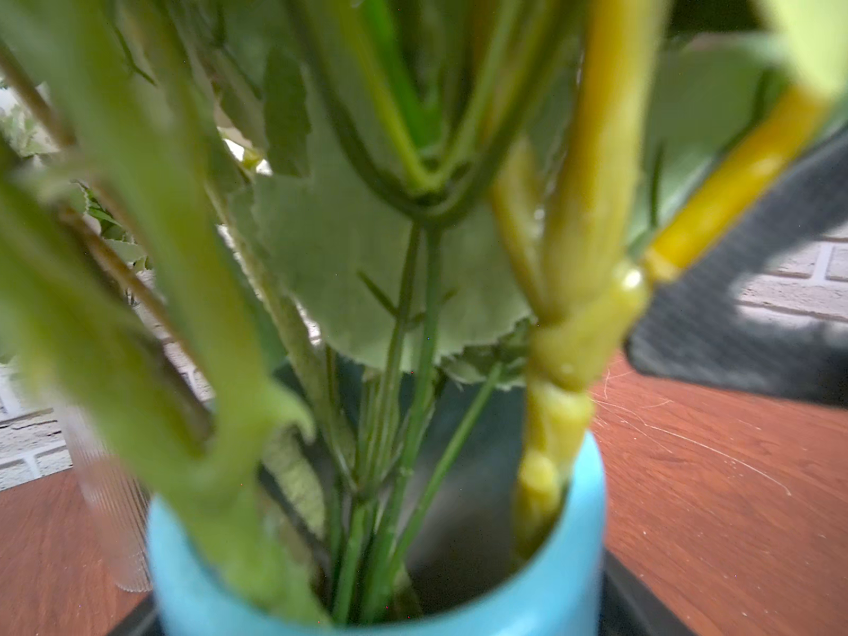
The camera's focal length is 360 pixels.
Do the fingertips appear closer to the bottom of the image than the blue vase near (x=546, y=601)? No.
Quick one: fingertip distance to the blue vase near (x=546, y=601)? Around 0.049 metres to the blue vase near (x=546, y=601).
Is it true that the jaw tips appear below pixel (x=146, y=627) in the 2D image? No.
